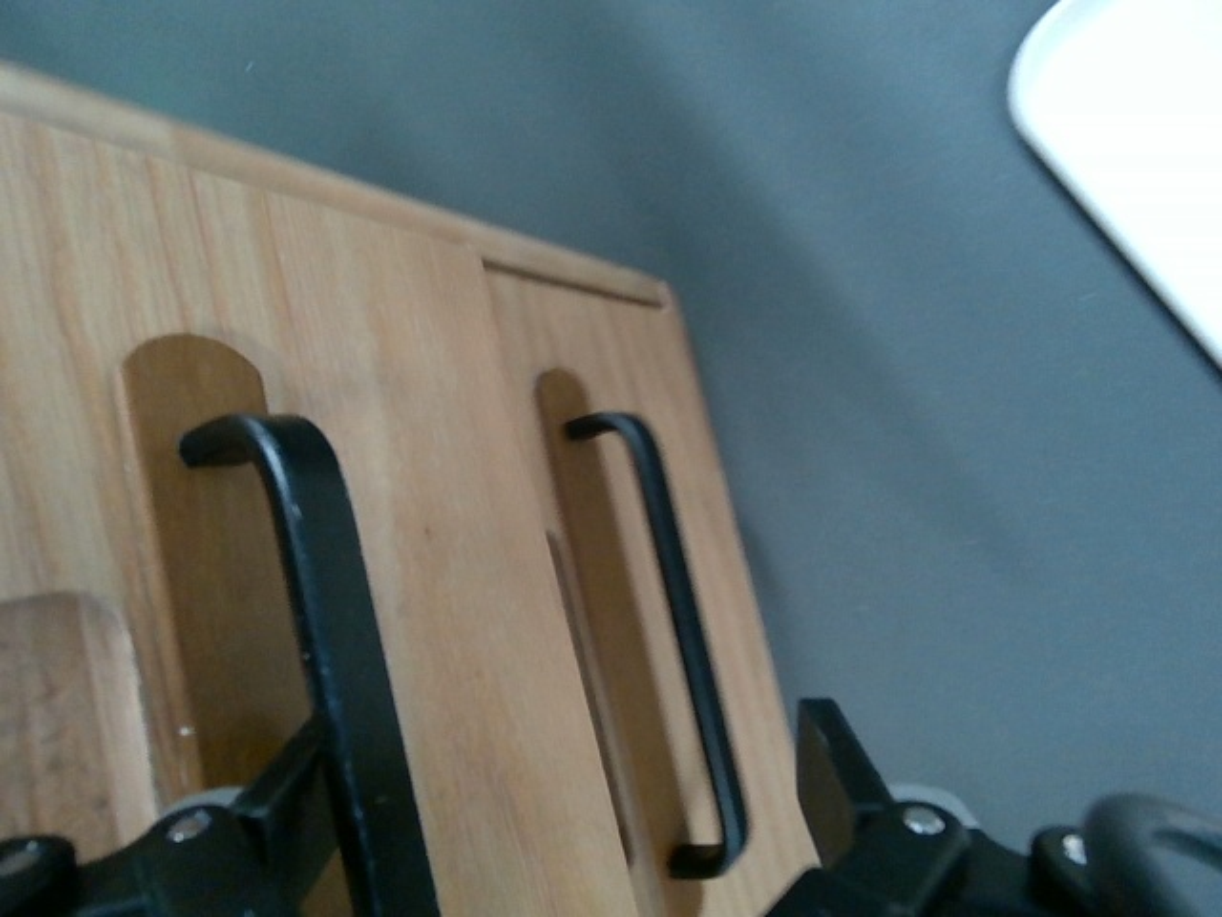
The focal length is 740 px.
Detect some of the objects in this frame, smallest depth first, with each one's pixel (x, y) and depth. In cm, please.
1. wooden cabinet: [159, 279], 16.1 cm
2. white tray: [1121, 100], 28.4 cm

